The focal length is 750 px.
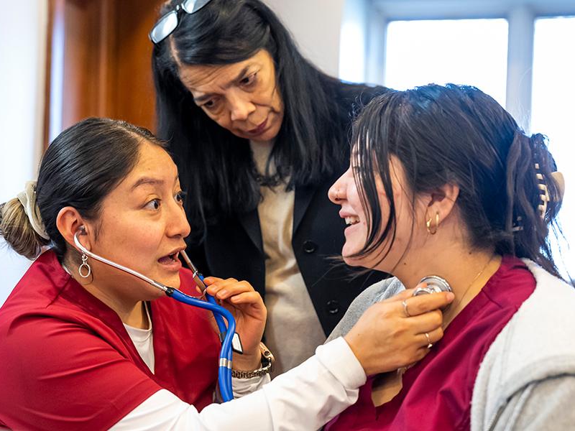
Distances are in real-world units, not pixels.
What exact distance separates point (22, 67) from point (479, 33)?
5.99ft

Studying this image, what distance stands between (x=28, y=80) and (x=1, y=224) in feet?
3.96

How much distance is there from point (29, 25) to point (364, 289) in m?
1.52

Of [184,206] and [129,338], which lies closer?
[129,338]

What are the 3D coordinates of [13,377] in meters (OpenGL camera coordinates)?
(-0.47, -0.28, -1.28)

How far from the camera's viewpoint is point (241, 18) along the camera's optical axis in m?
1.77

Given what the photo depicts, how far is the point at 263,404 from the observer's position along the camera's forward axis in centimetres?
125

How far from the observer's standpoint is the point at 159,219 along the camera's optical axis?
4.82ft

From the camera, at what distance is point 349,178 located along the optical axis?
1383mm

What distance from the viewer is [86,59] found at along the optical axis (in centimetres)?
281

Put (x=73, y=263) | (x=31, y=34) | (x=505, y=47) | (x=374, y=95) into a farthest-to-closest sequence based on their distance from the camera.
(x=505, y=47) → (x=31, y=34) → (x=374, y=95) → (x=73, y=263)

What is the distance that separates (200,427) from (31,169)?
1634mm

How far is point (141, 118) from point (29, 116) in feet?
1.65

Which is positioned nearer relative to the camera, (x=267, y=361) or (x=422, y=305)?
(x=422, y=305)

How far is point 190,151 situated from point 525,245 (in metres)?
0.97

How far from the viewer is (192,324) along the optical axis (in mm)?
1687

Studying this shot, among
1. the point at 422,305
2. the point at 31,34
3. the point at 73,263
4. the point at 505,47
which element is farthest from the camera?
the point at 505,47

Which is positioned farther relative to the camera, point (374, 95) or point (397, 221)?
point (374, 95)

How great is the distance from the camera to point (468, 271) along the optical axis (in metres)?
1.30

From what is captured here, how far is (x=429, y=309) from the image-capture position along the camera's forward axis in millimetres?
1237

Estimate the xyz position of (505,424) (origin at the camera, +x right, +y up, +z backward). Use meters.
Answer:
(0.29, -0.28, -1.01)

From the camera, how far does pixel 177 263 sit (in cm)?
152

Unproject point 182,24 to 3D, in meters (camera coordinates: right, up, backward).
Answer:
(-0.25, 0.45, -1.78)
